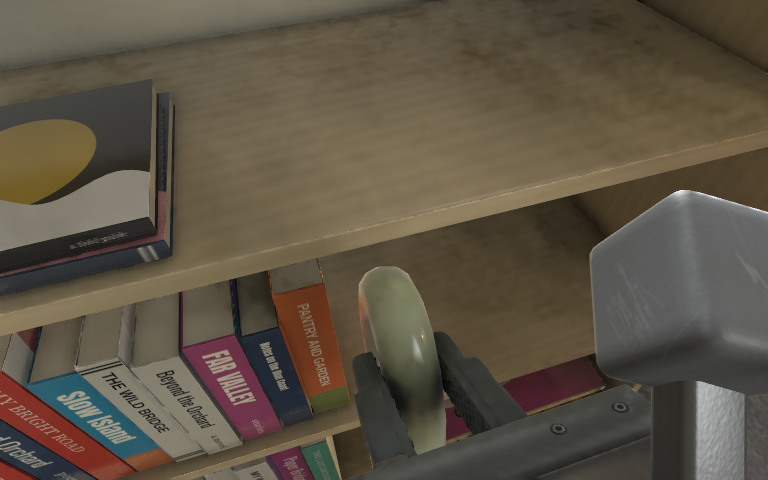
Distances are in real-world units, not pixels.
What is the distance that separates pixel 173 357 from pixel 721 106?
17.94 inches

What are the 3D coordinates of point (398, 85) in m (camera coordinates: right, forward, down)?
(0.012, 0.400, -0.132)

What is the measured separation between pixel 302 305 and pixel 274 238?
0.09 meters

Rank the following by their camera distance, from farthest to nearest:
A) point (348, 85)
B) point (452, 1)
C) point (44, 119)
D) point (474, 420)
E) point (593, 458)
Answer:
point (452, 1) → point (348, 85) → point (44, 119) → point (474, 420) → point (593, 458)

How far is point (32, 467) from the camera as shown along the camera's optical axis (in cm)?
40.0

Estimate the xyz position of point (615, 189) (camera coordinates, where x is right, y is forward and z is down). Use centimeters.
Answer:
(30.2, 60.8, -6.6)

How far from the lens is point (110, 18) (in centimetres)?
44.5

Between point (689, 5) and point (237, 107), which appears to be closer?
point (237, 107)

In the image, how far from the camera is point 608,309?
7.4 cm

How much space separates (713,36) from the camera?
16.90 inches

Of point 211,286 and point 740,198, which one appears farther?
point 740,198

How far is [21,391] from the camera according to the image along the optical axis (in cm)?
32.5

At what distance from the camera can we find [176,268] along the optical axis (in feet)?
0.88

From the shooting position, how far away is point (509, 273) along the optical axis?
610 mm

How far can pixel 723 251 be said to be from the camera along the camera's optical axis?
0.06m

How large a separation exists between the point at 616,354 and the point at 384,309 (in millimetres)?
134

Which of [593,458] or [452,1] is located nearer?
[593,458]

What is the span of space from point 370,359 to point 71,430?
311mm

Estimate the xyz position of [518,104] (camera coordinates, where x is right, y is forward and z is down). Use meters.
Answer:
(0.107, 0.372, -0.108)

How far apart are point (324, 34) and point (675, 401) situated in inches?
18.86

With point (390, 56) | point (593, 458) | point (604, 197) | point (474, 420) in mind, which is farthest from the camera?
point (604, 197)

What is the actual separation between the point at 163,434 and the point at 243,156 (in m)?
0.27

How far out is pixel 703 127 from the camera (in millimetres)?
342
